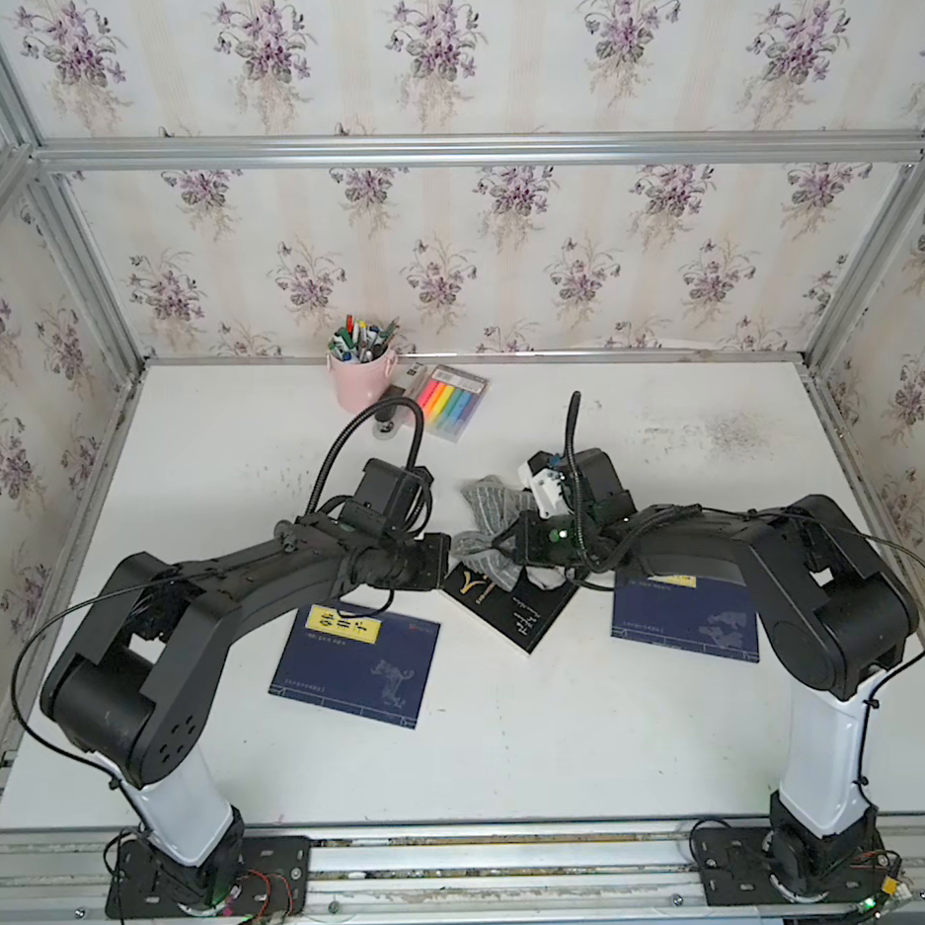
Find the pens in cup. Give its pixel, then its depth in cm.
(358, 342), 112.7 cm
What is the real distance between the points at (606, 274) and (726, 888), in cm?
85.0
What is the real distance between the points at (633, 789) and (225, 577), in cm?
54.5
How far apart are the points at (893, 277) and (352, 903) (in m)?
1.106
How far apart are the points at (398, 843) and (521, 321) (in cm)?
80.5
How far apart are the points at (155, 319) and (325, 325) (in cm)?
28.2
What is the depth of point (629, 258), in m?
1.156
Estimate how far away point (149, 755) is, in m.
0.454
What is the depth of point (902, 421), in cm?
108.1
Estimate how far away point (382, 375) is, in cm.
111.0
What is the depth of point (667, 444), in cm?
112.6
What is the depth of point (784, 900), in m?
0.733
